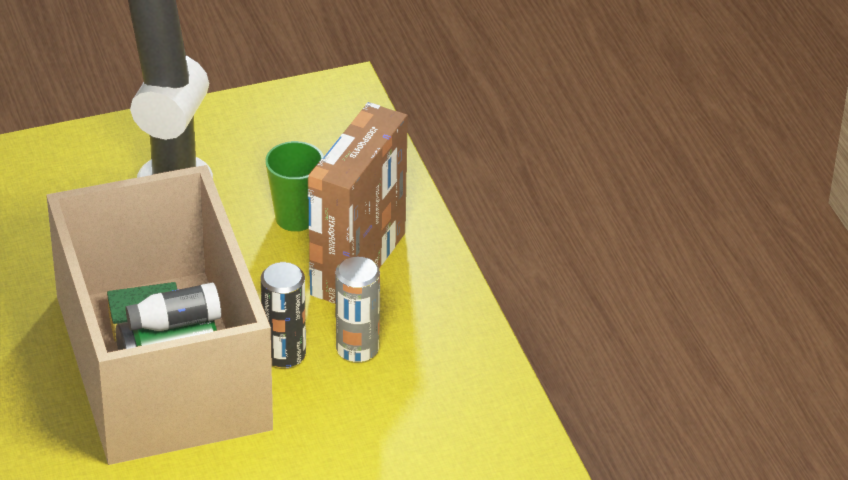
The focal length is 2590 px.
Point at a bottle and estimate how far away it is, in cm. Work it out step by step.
Location: (175, 309)
Edge pixels: (127, 318), (218, 300)
Size in pixels = sqrt((218 - 127)^2 + (318 - 300)^2) = 93 px
Actual size: about 10.8 cm
Distance from the camera = focal length * actual size / size in pixels = 2590 * 10.8 / 93 = 300.8 cm
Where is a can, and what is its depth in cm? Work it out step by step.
Location: (285, 313)
Edge pixels: (266, 315), (305, 314)
Size in pixels = sqrt((305 - 266)^2 + (315 - 314)^2) = 39 px
Actual size: about 4.7 cm
Distance from the camera = focal length * actual size / size in pixels = 2590 * 4.7 / 39 = 312.1 cm
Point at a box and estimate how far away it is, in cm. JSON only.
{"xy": [358, 196], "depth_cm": 314.2}
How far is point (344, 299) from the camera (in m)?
3.100
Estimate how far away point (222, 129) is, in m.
3.495
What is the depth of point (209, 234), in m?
3.187
